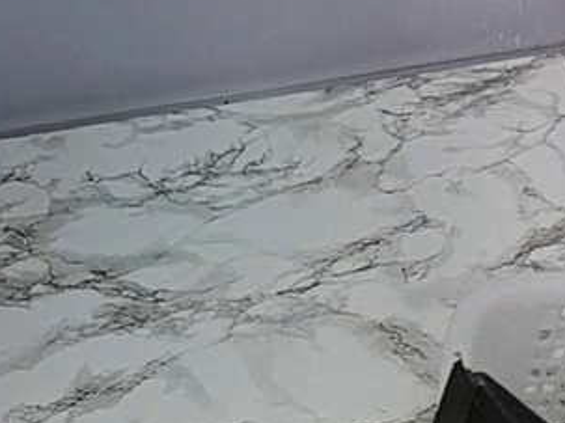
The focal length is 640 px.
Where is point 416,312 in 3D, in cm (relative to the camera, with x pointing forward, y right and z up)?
(42.7, 9.1, -6.8)

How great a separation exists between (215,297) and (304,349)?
0.080m

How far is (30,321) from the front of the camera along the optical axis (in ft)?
1.519

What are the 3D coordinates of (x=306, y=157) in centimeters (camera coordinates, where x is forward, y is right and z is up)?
(54.3, 2.0, 4.5)

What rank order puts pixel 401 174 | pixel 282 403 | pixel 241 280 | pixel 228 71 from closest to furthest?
pixel 282 403
pixel 241 280
pixel 401 174
pixel 228 71

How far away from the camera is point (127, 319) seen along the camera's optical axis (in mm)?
456

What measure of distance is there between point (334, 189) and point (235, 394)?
18.7 cm

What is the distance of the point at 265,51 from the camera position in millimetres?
599

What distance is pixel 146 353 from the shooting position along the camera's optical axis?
43.4 centimetres

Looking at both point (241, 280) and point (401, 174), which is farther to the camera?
point (401, 174)

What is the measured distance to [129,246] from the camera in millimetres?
503

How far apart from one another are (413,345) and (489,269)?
0.080 meters

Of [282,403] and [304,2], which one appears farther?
[304,2]

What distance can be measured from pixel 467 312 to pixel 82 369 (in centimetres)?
26.7

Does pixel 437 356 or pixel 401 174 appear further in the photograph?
pixel 401 174

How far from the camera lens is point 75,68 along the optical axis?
0.603 metres

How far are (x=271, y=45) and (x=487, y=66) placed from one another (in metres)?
0.210

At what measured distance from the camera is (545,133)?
51.5 centimetres

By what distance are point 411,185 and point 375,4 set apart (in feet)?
0.588

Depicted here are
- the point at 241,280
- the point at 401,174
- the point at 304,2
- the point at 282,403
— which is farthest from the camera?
the point at 304,2

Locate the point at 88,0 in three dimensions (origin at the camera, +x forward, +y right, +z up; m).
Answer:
(0.550, -0.177, 0.194)

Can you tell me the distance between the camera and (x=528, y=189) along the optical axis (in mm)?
480

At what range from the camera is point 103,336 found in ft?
1.471
